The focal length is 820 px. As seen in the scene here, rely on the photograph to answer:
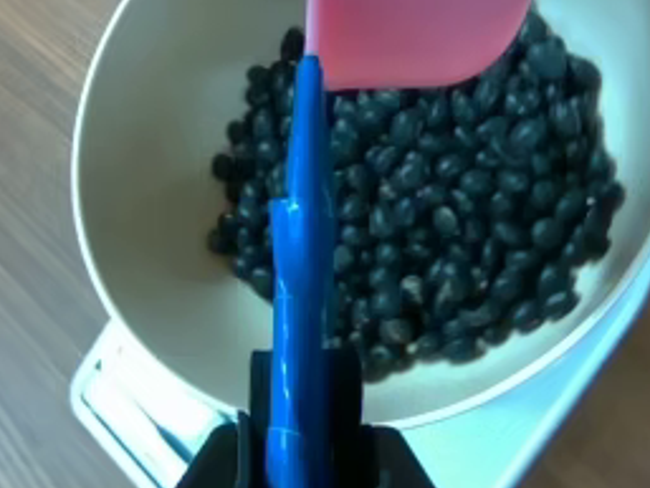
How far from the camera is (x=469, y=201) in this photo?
0.237 metres

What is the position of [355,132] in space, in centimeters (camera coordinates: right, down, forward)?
(0.9, -3.4, 24.9)

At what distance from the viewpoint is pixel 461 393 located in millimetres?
212

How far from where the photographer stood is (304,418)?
3.25 inches

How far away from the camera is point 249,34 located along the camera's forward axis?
27.7 centimetres

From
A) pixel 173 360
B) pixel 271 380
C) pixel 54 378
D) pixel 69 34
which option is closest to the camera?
pixel 271 380

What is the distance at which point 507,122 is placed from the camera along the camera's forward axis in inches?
9.44

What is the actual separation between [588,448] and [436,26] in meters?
0.185

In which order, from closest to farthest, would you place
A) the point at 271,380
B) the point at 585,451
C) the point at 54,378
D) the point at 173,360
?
the point at 271,380 < the point at 173,360 < the point at 585,451 < the point at 54,378

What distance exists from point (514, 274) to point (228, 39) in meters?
0.123

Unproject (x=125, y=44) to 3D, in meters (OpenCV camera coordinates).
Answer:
(-0.062, -0.062, 0.248)

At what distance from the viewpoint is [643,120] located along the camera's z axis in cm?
22.0

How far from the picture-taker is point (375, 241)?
24.7 centimetres

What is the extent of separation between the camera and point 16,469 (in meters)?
0.346

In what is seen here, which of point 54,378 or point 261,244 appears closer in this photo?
point 261,244

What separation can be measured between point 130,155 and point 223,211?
0.133ft

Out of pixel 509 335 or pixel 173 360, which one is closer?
pixel 173 360

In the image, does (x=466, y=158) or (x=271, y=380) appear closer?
(x=271, y=380)

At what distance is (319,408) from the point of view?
0.084 metres

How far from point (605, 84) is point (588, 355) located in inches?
3.14

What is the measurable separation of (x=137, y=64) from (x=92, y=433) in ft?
0.478

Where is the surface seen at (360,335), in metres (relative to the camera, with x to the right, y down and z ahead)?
(0.010, 0.026, 0.246)

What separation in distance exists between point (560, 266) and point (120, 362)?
0.171 metres
